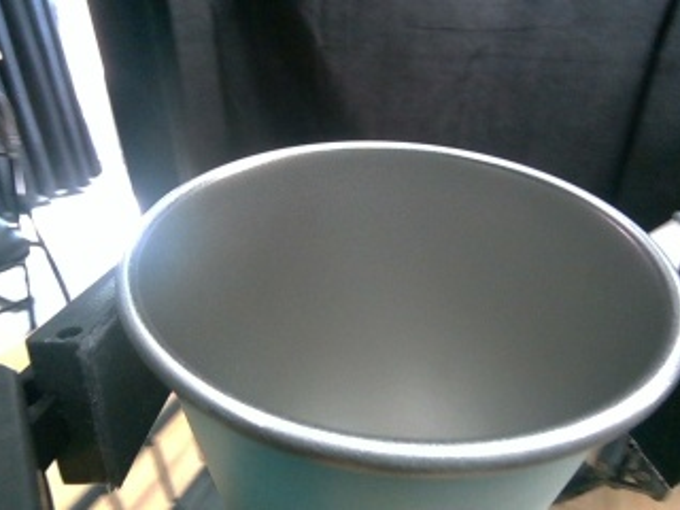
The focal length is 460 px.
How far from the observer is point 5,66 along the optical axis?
1817 millimetres

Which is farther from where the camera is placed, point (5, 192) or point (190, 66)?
point (5, 192)

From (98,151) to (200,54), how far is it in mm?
1188

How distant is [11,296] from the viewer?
4.967 ft

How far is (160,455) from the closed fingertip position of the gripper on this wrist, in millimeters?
280

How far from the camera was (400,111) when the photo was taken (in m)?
1.17

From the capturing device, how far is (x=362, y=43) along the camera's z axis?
114.3 cm

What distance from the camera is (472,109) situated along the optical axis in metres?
1.09

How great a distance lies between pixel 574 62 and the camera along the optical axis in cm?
98.7

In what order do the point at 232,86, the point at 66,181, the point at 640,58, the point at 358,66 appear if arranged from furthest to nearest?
the point at 66,181, the point at 232,86, the point at 358,66, the point at 640,58

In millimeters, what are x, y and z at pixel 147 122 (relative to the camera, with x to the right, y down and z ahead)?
(-546, -377, 1296)

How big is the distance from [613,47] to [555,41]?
11.2 centimetres

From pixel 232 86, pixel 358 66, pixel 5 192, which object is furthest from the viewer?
pixel 5 192

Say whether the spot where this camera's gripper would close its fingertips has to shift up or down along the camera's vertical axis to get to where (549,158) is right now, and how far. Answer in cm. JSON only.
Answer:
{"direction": "up", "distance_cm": 23.0}

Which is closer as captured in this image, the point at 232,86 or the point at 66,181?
the point at 232,86

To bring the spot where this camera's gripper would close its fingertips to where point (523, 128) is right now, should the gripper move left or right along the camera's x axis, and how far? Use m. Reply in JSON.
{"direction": "right", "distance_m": 0.415}

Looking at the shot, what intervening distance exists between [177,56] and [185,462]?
1233 mm

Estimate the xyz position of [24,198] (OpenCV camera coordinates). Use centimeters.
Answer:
(-67.9, -12.1, 97.5)

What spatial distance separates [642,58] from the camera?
3.056 ft

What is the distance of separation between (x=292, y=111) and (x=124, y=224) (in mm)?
1104

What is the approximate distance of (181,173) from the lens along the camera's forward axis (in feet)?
4.51

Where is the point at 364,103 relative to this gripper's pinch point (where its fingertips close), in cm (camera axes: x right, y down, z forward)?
(5.5, -40.4, 108.9)

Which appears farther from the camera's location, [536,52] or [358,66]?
[358,66]

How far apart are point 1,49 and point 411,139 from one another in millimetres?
1735

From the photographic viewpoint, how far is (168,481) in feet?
1.00

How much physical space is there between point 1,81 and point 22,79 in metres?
0.08

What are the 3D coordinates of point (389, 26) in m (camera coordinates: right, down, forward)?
(0.119, -0.547, 1.102)
